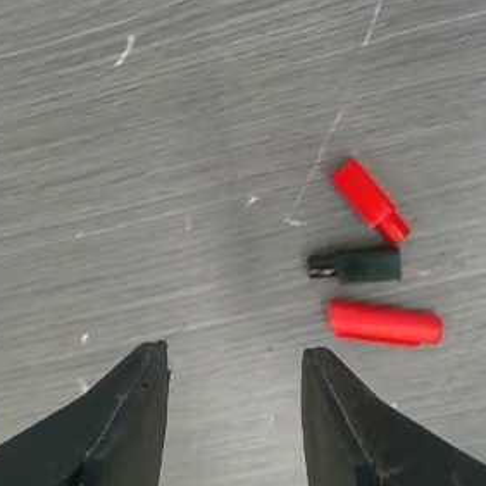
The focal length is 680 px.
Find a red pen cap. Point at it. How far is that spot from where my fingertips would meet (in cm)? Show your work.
Where the fingertips would meet: pixel (232, 357), depth: about 14.9 cm
Red pen cap: pixel (352, 181), depth: about 23.8 cm
Ahead = object depth - fingertip depth = 23.8 - 14.9 = 8.9 cm
Right of the fingertips: about 4.1 cm
Down from the fingertips: about -5.1 cm
Total distance = sqrt(ahead^2 + right^2 + down^2) = sqrt(8.9^2 + 4.1^2 + (-5.1)^2) = 11.0 cm
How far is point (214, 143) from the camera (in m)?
0.253
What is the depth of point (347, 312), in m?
0.249
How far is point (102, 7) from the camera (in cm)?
25.0
